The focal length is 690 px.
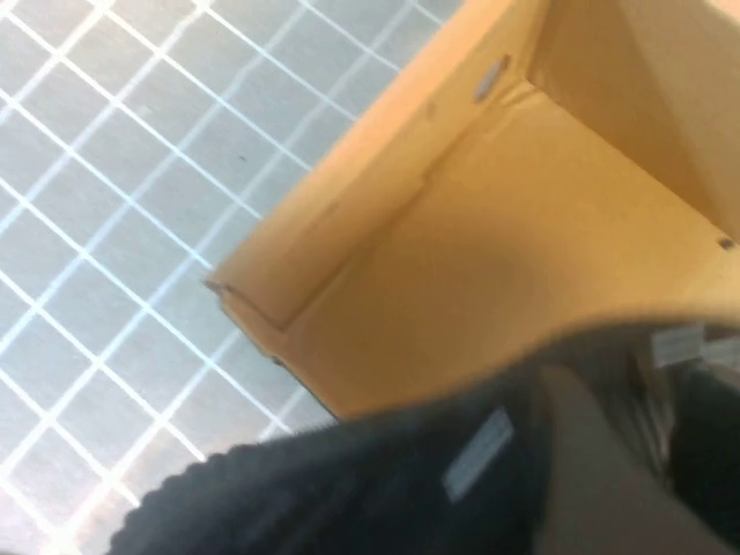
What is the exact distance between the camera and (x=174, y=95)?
41.2 cm

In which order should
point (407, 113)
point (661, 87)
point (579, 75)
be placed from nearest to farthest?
point (407, 113) → point (661, 87) → point (579, 75)

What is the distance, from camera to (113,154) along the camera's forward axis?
16.01 inches

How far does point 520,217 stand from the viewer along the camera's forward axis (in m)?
0.379

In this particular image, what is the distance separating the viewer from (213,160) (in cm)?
40.1

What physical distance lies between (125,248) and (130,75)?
106 millimetres

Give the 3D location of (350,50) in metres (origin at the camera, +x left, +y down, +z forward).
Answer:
(0.005, -0.138, 0.409)

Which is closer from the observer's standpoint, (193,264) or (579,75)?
(579,75)

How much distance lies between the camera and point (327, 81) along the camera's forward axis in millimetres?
406

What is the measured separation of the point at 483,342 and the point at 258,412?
125 mm

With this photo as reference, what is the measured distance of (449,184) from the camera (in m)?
0.385

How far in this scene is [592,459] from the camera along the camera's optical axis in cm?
8.1

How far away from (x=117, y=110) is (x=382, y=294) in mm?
192

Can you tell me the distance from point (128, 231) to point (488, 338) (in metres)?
0.209

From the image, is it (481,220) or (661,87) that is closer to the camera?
(661,87)

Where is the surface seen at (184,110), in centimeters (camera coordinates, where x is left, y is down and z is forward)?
(10.3, -10.3, 40.9)

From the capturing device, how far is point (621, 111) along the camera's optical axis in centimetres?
35.4

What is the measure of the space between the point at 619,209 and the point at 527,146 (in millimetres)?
60

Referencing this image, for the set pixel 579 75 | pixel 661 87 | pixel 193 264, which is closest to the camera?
pixel 661 87

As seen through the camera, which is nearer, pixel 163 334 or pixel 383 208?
pixel 383 208

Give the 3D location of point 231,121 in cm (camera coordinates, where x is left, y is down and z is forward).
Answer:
(7.4, -9.5, 40.5)

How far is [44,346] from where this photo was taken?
0.386 m

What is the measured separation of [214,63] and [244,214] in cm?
9.6
